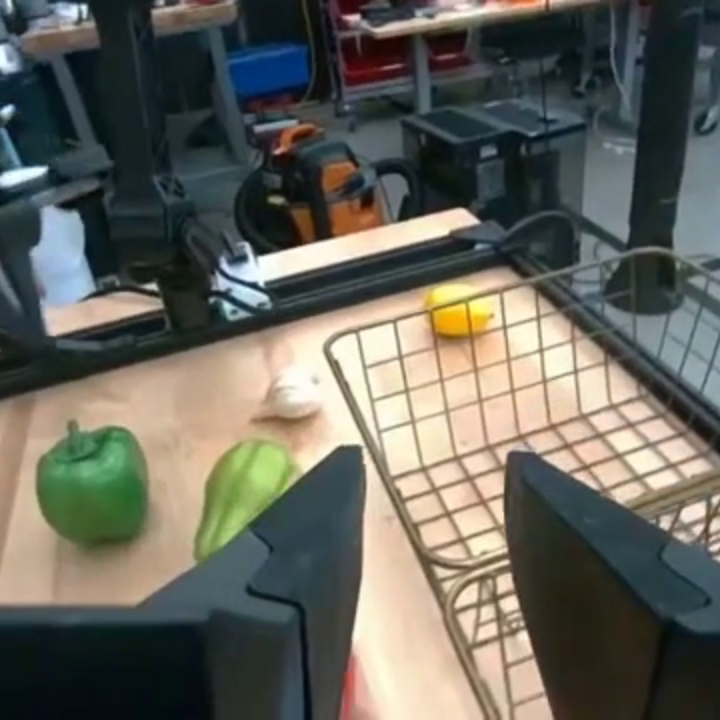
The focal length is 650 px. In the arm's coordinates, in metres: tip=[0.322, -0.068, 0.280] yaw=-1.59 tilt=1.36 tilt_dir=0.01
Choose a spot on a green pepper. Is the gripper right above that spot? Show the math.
Green pepper: pixel (93, 471)
Spot straight below the gripper: below the image
Gap right in the image: about -0.244 m
Gap up in the image: about 0.253 m
Image right, in the arm's axes = (cos(yaw), sin(yaw)) = (cos(-1.59), sin(-1.59)) = (-0.019, -1.000)
Image up, in the arm's axes = (-sin(yaw), cos(yaw)) = (1.000, -0.019)
Move = gap right * image right + gap up * image up = -0.244 * (-0.019, -1.000) + 0.253 * (1.000, -0.019) = (0.258, 0.239) m
Goal = tip + move = (0.322, -0.068) + (0.258, 0.239) = (0.580, 0.171) m
Length of the move = sqrt(0.258^2 + 0.239^2) = 0.352 m
Lined up (within 0.02 m)? 0.352 >= 0.02, so no
